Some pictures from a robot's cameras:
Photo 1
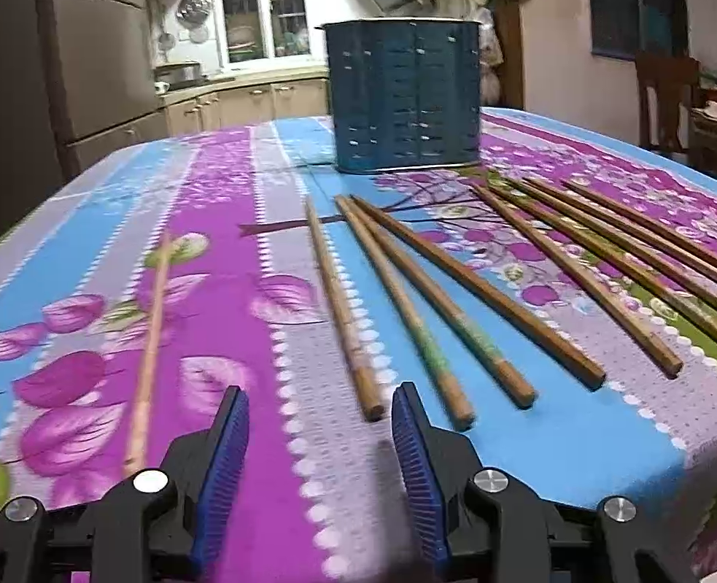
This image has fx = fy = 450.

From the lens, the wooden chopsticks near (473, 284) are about 21.0 cm away.
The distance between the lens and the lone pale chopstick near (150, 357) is 17.5 cm.
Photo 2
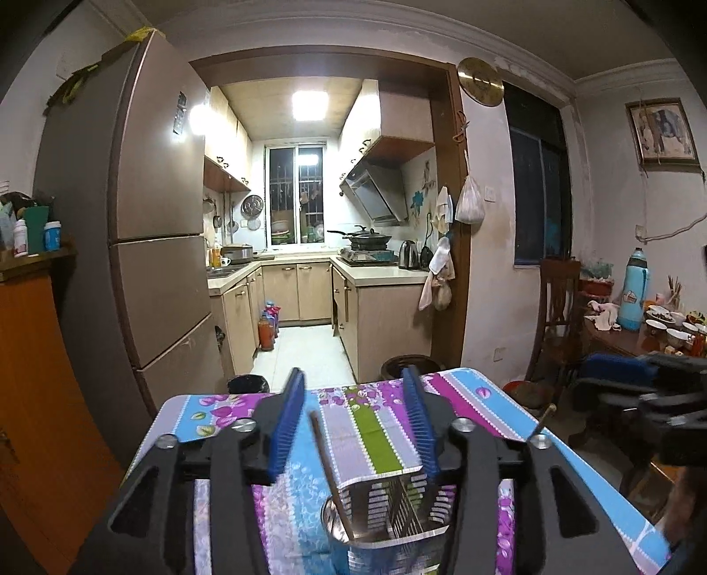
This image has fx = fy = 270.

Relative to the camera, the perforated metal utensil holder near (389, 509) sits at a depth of 22.8 cm.
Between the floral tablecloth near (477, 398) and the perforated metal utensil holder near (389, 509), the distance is 38.6 cm.
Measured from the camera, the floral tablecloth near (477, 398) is 53.2 cm away.
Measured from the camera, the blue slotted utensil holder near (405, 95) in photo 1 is 37.1 cm away.
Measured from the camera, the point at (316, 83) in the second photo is 167.3 cm away.
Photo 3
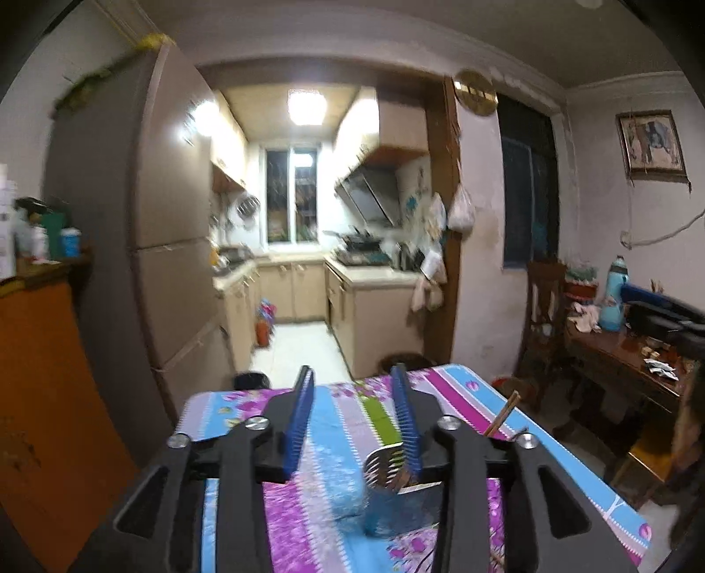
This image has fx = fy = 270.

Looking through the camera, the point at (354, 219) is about 329.4 cm away.
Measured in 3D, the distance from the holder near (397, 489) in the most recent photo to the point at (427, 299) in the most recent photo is 146.8 cm.
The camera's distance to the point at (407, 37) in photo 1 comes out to 34.4 cm.
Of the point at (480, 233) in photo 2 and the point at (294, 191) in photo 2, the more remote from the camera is the point at (294, 191) in photo 2.
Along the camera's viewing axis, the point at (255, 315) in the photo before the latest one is 240.0 cm out.
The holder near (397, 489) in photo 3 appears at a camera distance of 23.8 cm.
